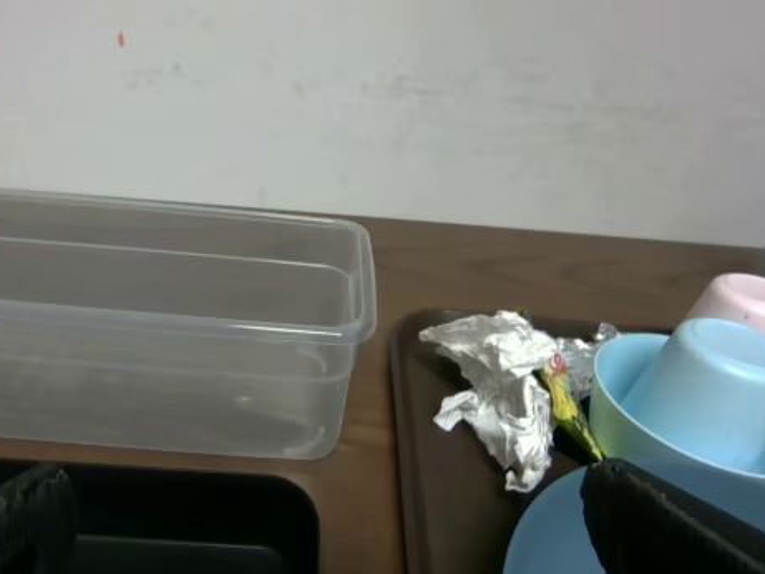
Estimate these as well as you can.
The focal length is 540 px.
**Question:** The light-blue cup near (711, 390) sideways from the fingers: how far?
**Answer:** right by 199 mm

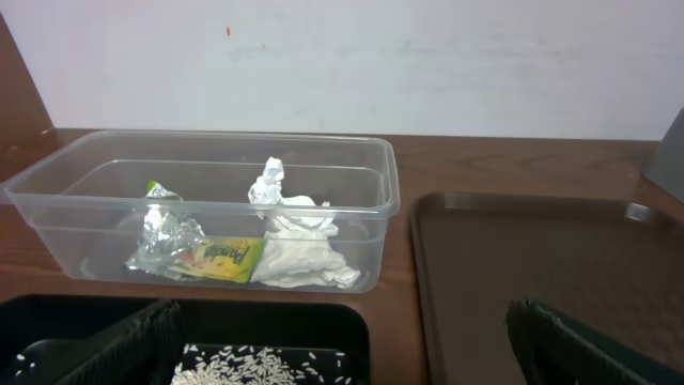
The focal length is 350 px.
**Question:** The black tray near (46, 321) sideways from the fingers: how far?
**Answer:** left by 224 mm

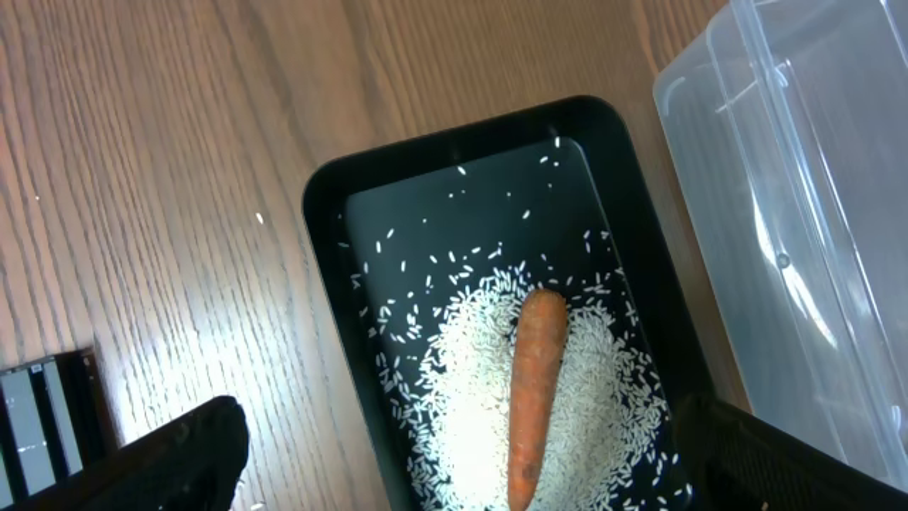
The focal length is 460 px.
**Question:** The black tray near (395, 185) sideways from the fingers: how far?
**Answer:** left by 37 mm

